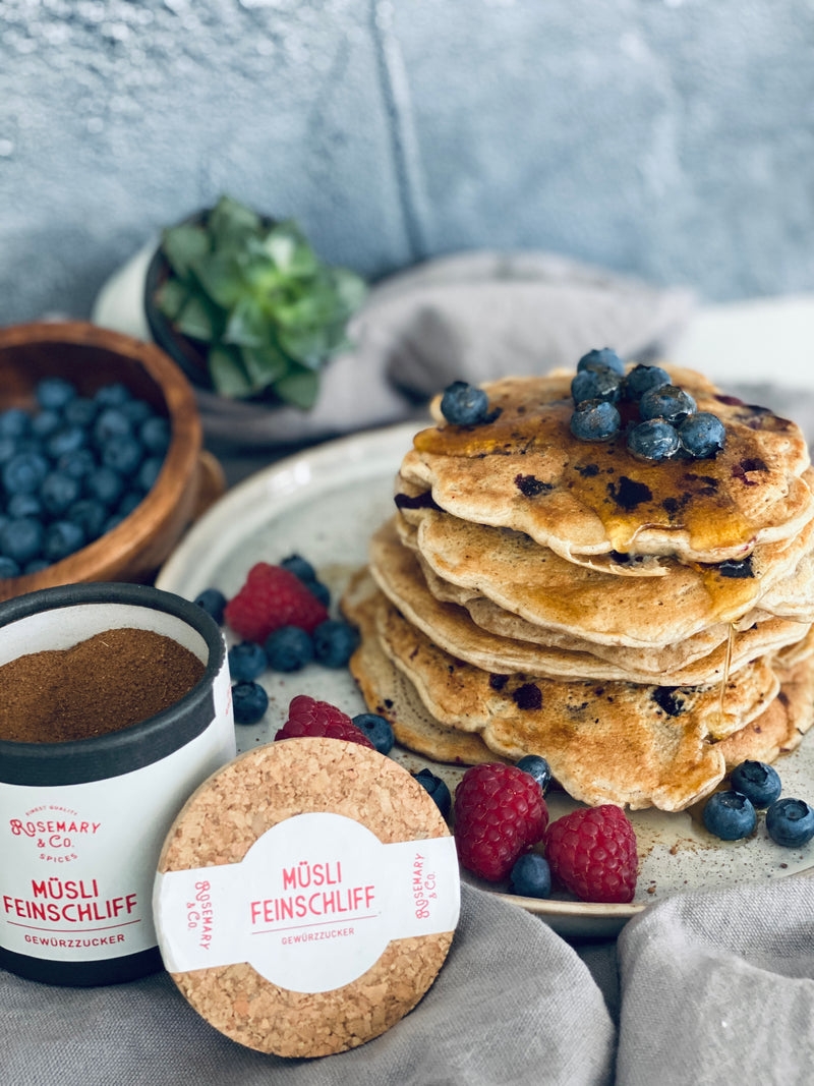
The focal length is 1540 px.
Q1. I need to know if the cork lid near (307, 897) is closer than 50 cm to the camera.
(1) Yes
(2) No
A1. 1

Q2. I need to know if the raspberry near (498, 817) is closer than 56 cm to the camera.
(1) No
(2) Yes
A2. 2

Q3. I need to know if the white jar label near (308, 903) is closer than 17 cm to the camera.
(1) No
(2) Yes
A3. 1

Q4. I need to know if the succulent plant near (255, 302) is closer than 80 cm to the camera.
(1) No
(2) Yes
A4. 2

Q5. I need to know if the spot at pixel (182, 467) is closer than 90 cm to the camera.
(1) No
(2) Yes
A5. 2

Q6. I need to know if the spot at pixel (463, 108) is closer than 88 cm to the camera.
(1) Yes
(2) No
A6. 1

